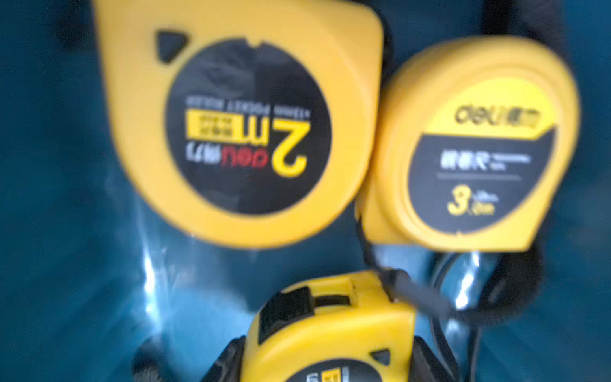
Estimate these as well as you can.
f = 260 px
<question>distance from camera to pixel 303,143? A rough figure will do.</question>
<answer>Depth: 61 mm.</answer>
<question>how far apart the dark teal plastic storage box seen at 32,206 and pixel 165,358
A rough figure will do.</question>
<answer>It comes to 80 mm.</answer>
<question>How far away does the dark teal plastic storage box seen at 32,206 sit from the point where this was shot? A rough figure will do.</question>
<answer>The dark teal plastic storage box seen at 32,206 sits about 65 mm away.</answer>
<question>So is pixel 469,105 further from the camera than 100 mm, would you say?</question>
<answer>no</answer>
